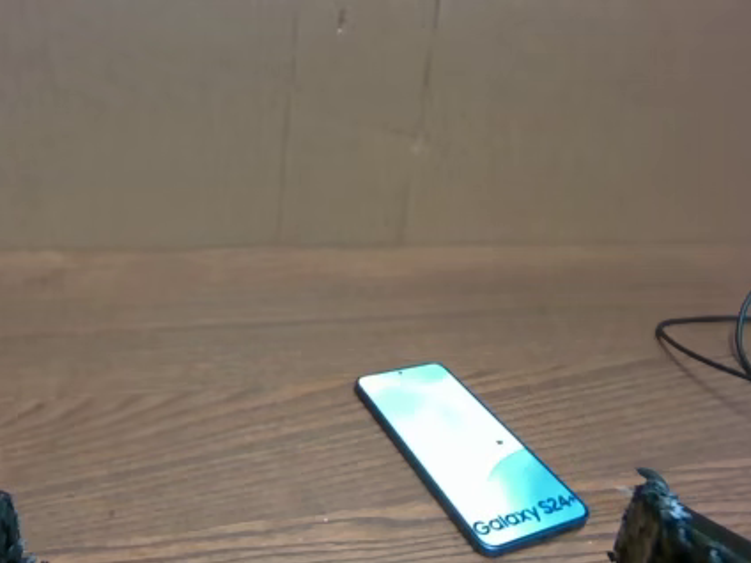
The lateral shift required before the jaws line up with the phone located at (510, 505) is 11.7cm to the right.
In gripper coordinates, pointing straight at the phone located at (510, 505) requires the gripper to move down.
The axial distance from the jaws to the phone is 17.3cm.
